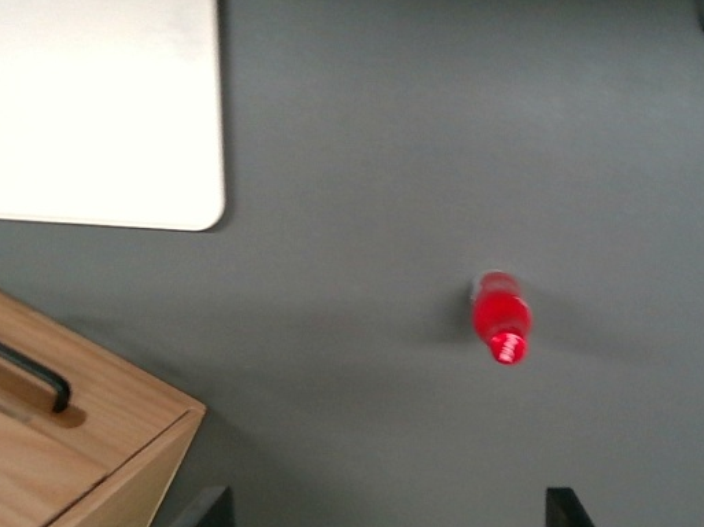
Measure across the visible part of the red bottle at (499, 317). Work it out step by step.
Actual span: about 5.2 cm
Edge pixels: (472, 317), (531, 317)
Span in the image = 531 - 472 = 59 px
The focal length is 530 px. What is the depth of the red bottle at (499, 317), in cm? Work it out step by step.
Depth = focal length * actual span / span in the image = 530 * 5.2 / 59 = 46.7 cm
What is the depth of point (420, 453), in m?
0.651
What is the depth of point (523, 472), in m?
0.648
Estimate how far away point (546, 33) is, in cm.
51.8
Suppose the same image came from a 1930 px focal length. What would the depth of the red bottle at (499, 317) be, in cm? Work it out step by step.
Depth = focal length * actual span / span in the image = 1930 * 5.2 / 59 = 170.1 cm
